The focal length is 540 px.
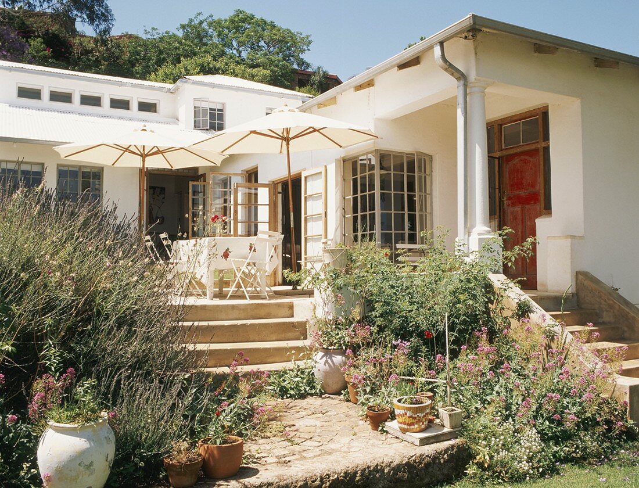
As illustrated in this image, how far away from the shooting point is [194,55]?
31281 millimetres

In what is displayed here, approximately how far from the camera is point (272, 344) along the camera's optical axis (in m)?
6.10

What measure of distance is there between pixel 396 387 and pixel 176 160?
607cm

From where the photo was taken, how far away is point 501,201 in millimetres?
8703

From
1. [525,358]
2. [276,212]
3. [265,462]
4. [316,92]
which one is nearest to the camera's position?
[265,462]

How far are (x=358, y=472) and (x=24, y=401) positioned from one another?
235 centimetres

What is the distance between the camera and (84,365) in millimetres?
3883

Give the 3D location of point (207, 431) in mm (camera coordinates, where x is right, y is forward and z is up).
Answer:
(-799, 3830, -1343)

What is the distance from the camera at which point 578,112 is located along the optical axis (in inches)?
286

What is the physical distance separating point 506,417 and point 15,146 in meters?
11.5

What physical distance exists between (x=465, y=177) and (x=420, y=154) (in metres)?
2.12

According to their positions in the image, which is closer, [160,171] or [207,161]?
[207,161]

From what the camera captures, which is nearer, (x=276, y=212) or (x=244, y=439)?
(x=244, y=439)

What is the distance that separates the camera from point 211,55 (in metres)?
30.7

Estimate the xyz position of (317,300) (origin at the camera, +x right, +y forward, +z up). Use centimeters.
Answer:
(-2, 610, -64)

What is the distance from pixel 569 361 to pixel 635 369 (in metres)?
1.02

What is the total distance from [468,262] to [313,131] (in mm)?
3162

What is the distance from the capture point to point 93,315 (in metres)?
4.09

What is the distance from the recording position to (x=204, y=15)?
115ft

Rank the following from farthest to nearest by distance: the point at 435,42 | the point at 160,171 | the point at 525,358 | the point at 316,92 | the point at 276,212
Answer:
the point at 316,92 → the point at 160,171 → the point at 276,212 → the point at 435,42 → the point at 525,358

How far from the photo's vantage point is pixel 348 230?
8.88 metres

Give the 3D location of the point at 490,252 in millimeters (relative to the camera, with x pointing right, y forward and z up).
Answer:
(1984, 6215, -98)

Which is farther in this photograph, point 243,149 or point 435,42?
point 243,149
